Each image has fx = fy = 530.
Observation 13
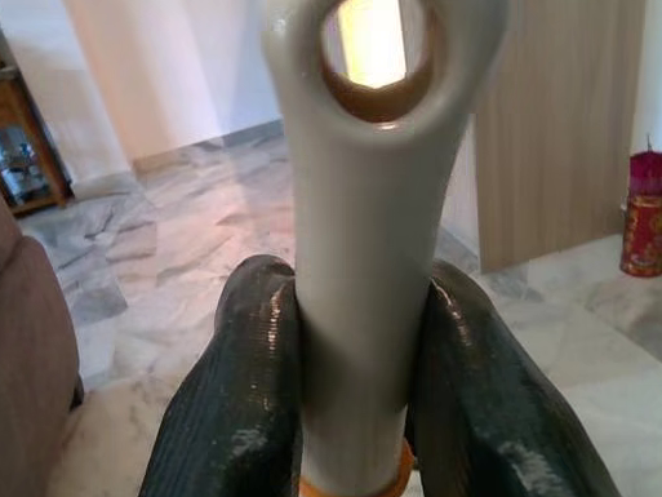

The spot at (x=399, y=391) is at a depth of 3.4 inches.
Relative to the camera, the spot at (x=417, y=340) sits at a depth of 3.3 inches.
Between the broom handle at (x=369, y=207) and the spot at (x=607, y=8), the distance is 53.1 inches.
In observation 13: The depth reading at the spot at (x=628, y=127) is 52.5 inches.
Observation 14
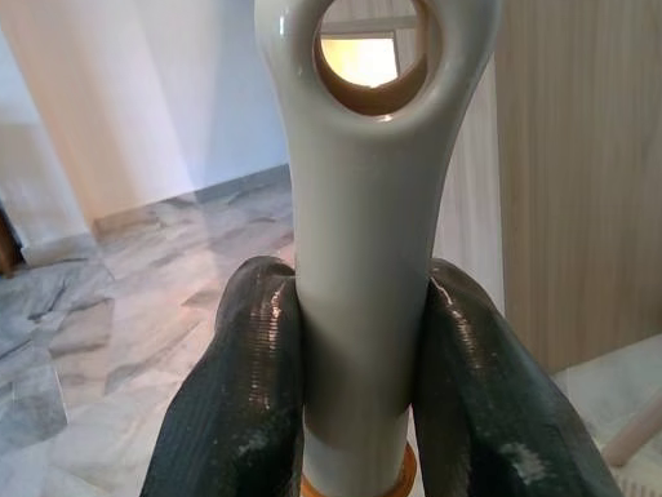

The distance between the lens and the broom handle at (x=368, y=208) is 2.7 inches.
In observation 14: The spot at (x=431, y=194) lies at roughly 2.8 inches from the camera.
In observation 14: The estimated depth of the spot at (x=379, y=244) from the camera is 2.8 inches.
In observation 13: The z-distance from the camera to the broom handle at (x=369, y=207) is 2.6 inches.
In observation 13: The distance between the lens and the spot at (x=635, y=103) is 51.2 inches.
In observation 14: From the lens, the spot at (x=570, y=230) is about 38.9 inches away.
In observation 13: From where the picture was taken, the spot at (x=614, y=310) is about 47.7 inches away.
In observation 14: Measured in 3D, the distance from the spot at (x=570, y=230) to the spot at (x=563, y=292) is 5.3 inches.
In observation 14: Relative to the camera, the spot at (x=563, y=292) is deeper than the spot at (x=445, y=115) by 38.6 inches.
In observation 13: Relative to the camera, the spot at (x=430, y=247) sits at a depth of 3.0 inches.
